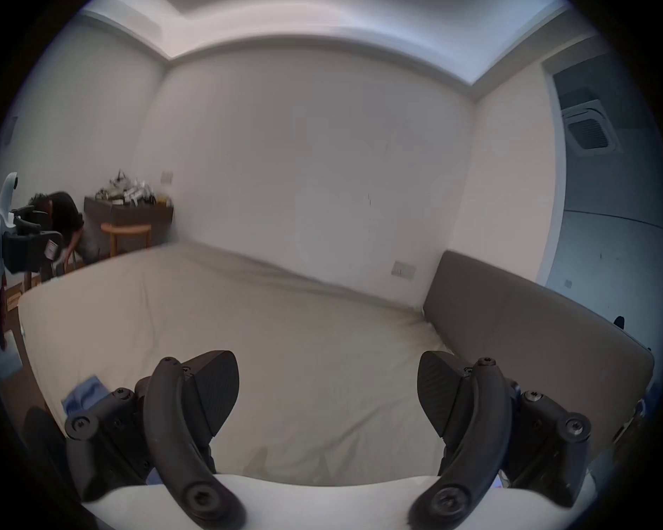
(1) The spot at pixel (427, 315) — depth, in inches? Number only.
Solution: 51.1
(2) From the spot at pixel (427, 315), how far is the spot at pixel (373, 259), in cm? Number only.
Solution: 56.6
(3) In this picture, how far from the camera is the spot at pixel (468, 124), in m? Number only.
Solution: 1.113
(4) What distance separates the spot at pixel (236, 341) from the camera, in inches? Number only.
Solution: 24.4
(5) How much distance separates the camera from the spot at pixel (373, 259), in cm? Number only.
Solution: 140.9
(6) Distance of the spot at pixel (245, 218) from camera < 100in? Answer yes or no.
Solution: yes
